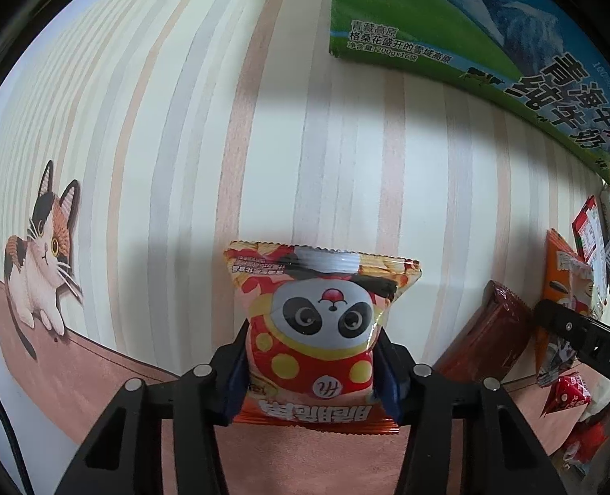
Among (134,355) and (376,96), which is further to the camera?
(134,355)

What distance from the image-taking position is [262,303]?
3.48 inches

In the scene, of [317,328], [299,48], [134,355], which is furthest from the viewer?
[134,355]

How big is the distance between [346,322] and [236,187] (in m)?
0.09

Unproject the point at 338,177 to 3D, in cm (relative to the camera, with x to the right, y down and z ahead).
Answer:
(1.7, -3.7, 12.4)

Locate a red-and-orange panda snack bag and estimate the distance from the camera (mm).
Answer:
(318, 339), 81 mm

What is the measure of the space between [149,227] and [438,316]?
18.7 cm

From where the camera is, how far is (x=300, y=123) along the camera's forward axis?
0.402 feet

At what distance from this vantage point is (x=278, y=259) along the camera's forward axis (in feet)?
0.33

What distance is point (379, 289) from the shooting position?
0.09 meters

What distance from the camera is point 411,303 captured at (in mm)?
130

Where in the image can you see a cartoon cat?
(43, 251)

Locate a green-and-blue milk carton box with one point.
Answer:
(489, 55)

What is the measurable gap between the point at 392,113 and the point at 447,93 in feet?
0.15

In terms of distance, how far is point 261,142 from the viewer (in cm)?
12.5

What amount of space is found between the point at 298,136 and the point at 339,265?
7.4 centimetres

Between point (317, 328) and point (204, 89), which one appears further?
point (204, 89)

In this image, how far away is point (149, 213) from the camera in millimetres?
132

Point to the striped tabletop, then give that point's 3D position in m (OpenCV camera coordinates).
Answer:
(181, 155), at (-0.075, -0.056, 0.128)

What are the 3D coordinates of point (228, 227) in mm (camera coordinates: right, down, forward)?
(-42, -11, 131)

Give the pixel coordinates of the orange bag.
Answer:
(565, 283)

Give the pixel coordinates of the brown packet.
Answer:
(489, 343)

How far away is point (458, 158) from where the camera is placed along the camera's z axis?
118mm
